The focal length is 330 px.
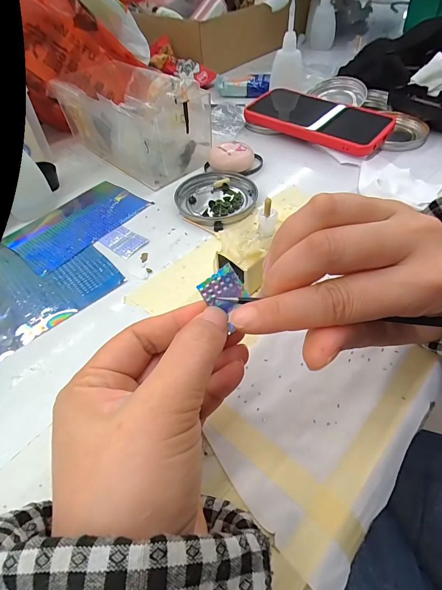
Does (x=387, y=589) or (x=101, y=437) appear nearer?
(x=101, y=437)

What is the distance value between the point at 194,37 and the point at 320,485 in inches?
23.28

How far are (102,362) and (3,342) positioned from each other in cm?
13.0

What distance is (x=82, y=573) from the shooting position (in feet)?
0.262

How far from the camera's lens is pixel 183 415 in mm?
114

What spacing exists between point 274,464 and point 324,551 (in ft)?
0.134

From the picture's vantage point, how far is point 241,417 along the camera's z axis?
7.44 inches

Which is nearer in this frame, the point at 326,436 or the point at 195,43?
the point at 326,436

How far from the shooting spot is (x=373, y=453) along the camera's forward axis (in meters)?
0.176

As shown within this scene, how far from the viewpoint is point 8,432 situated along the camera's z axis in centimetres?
19.2

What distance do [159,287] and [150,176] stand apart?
144 mm

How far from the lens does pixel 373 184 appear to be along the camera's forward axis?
0.299 m

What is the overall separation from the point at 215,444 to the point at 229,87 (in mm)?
495

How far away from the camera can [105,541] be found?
0.279ft

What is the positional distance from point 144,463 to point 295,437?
10.5 centimetres

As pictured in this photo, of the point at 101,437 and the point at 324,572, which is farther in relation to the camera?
the point at 324,572

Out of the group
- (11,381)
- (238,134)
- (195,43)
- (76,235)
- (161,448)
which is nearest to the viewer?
(161,448)

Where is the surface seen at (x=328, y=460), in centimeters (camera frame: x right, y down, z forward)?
(5.7, 8.7, 17.3)

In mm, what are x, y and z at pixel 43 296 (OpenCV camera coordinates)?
(-140, 1, 259)

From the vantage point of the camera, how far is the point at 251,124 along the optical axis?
1.372 feet

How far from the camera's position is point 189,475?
110 mm

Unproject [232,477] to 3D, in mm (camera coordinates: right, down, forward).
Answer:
(6, 94, 169)

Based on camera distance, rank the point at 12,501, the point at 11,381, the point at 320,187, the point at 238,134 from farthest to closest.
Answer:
the point at 238,134 → the point at 320,187 → the point at 11,381 → the point at 12,501
